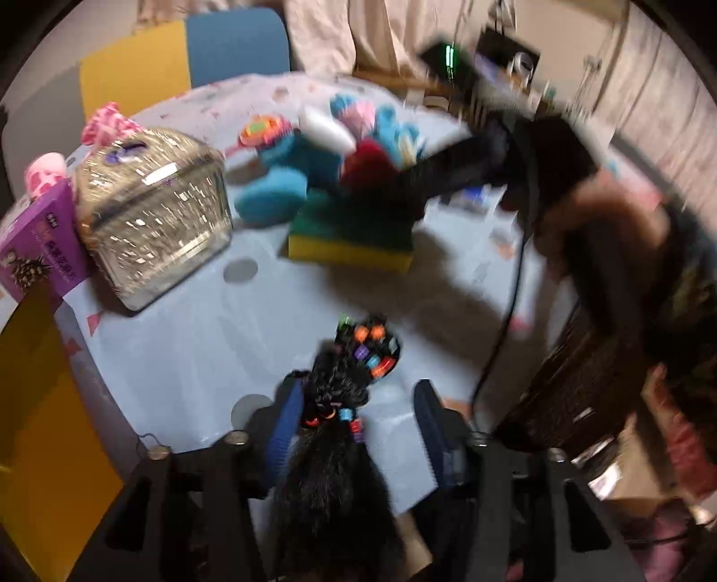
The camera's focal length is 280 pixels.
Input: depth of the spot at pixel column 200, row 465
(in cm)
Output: 6.7 cm
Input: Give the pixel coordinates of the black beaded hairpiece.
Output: column 345, row 403
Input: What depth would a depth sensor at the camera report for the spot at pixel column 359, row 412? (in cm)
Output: 16.3 cm
